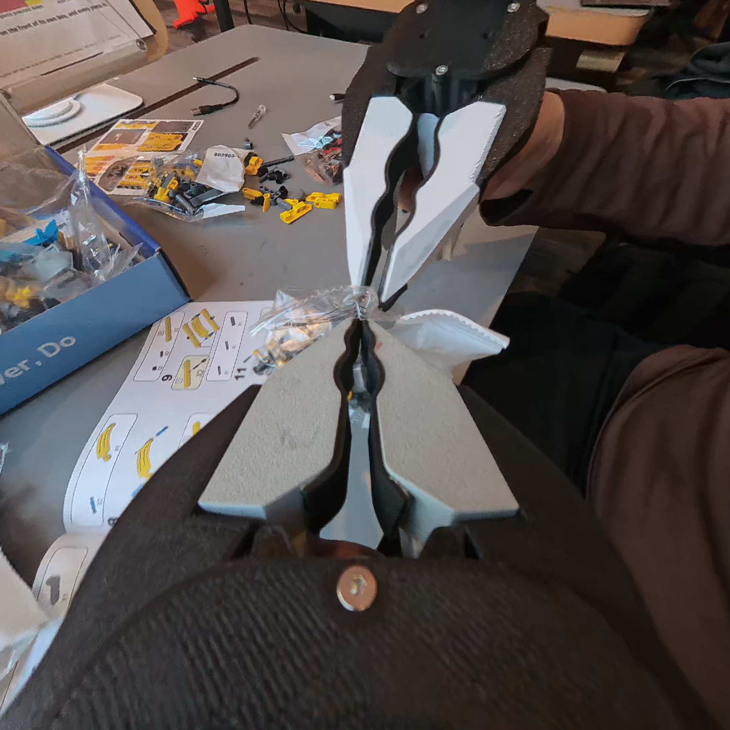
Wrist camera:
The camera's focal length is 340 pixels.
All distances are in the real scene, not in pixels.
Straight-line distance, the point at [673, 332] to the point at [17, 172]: 98 cm.
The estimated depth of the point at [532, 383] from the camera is 35 cm.
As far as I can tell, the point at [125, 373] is 25 cm from the camera.
